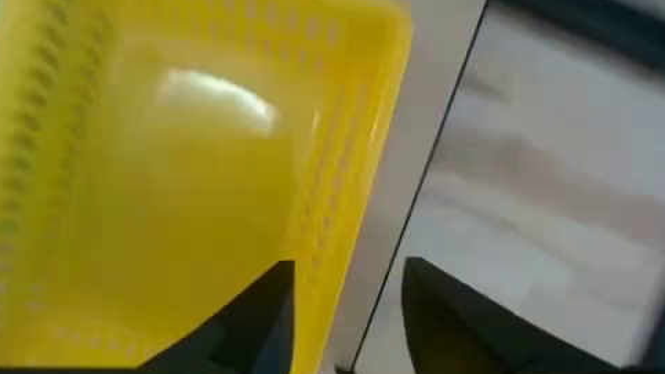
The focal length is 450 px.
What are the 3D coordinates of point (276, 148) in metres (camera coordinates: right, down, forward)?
(-0.025, -0.017, 0.199)

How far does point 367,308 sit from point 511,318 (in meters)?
0.16

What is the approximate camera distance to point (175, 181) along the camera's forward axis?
7.55 inches

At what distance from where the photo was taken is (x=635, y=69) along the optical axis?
0.27 m

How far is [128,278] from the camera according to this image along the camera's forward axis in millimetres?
192

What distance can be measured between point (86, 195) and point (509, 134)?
0.22 m

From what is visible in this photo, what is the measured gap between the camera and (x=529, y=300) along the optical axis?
0.888ft

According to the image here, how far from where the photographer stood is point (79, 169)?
184mm

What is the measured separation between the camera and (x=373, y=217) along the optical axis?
0.21 metres

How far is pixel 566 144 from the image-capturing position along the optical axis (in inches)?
10.53

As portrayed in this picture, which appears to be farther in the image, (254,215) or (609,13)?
(609,13)

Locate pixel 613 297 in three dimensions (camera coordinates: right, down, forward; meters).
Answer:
(0.171, 0.068, 0.280)

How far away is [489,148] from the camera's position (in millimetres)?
260

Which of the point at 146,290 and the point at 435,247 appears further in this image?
the point at 435,247

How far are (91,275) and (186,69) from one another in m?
0.10

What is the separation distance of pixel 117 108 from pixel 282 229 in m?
0.09

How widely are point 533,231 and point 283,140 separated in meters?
0.16

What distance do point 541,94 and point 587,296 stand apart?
0.12 m

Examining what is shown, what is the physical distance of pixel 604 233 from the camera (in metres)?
0.28

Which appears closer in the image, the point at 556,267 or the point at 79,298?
the point at 79,298

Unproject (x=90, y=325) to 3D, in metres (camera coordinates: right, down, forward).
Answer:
(-0.106, 0.060, 0.187)
